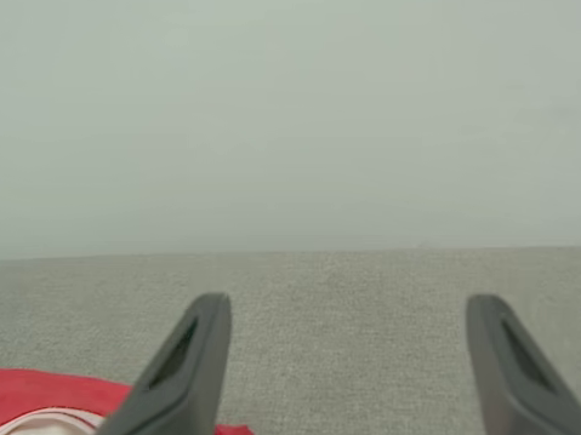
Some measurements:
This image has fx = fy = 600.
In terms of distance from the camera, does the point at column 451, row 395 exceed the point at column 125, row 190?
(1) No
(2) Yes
1
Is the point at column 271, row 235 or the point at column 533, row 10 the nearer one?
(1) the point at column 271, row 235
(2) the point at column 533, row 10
2
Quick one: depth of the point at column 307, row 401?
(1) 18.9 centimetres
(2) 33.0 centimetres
2
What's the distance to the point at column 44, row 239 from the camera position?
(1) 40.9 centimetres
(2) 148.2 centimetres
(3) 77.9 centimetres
3
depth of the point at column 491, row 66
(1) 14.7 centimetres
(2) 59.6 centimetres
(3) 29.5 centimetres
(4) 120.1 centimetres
2
